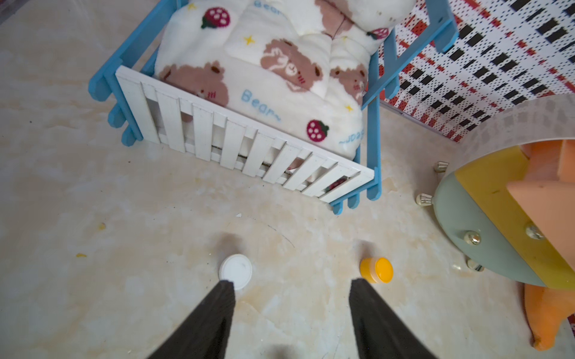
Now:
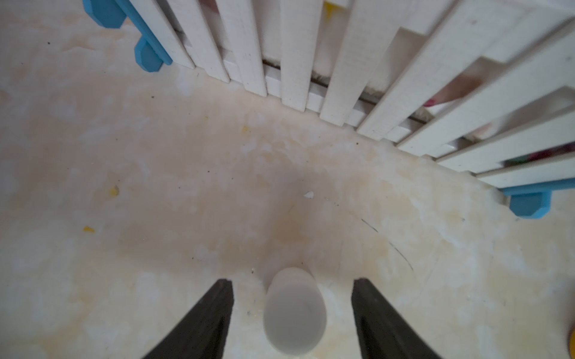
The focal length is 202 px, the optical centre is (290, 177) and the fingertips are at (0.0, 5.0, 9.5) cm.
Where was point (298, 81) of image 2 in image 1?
[231, 156]
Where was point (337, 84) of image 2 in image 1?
[250, 159]
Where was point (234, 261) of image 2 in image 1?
[195, 259]
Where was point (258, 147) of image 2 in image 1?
[206, 191]
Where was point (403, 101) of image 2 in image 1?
[279, 167]
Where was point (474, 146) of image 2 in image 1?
[311, 184]
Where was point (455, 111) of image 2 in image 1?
[298, 172]
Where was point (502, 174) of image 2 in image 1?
[326, 196]
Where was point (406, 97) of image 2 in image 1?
[280, 166]
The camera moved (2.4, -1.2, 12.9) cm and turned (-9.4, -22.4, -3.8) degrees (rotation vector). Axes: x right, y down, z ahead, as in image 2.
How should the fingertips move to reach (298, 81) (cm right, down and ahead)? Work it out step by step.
Same point in image 1: (231, 156)
Lens distortion: small
Without the rotation = (231, 156) rotated by (9.4, 22.4, 3.8) degrees = (314, 121)
Parallax in y = 121 - 81 = 40 px
Pixels from centre = 121 - 177 = -56 px
Depth = (focal length · move down - pixels from centre · move ahead) / parallax = (202 · (-1.2) - (-56) · 12.9) / 40 = (-242.4 - (-722.4)) / 40 = 480 / 40 = 12.0 cm
Right of the camera ≈ 0.5 cm
Down from the camera ≈ -5.3 cm
From the fingertips = (right, down, depth) - fingertips = (0.5, -5.3, 12.0) - (0.0, 5.0, 9.5) = (0.5, -10.3, 2.5) cm
Between the fingers? no
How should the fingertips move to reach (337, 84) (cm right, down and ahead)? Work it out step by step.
Same point in image 1: (250, 159)
Lens distortion: small
Without the rotation = (250, 159) rotated by (9.4, 22.4, 3.8) degrees = (333, 124)
Parallax in y = 124 - 84 = 40 px
Pixels from centre = 124 - 177 = -53 px
Depth = (focal length · move down - pixels from centre · move ahead) / parallax = (202 · (-1.2) - (-53) · 12.9) / 40 = (-242.4 - (-683.7)) / 40 = 441.3 / 40 = 11.0 cm
Right of the camera ≈ 2.6 cm
Down from the camera ≈ -4.8 cm
From the fingertips = (right, down, depth) - fingertips = (2.6, -4.8, 11.0) - (0.0, 5.0, 9.5) = (2.6, -9.8, 1.5) cm
Between the fingers? no
